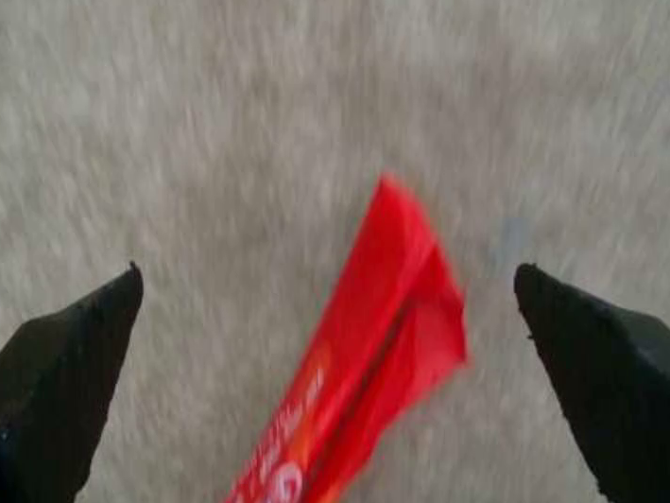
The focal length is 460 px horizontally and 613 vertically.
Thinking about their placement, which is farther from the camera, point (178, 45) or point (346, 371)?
point (178, 45)

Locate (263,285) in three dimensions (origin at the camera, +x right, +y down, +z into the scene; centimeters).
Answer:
(-3.9, 1.3, 24.4)

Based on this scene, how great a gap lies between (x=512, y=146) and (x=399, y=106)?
54 mm

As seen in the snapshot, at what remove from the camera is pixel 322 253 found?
235 mm

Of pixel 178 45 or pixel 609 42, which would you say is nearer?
pixel 609 42

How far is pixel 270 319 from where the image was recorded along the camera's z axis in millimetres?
240

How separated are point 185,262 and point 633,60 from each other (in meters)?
0.23

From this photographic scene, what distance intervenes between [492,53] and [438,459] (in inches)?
5.48

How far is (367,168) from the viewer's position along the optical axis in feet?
0.76

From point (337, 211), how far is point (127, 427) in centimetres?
15.9

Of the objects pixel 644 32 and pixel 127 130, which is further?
pixel 127 130

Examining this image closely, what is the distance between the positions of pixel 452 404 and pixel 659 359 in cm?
12.7

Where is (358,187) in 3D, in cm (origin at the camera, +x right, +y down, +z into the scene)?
(1.1, -2.4, 23.2)

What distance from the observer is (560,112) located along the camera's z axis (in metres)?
0.20

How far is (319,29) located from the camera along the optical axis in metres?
0.25

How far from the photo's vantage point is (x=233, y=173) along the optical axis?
256 mm

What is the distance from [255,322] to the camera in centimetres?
24.3

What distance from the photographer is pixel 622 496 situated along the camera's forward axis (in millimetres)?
91

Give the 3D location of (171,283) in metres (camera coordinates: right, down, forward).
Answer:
(-0.097, 0.014, 0.263)

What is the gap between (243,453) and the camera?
9.40 inches

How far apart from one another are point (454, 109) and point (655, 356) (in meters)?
0.15
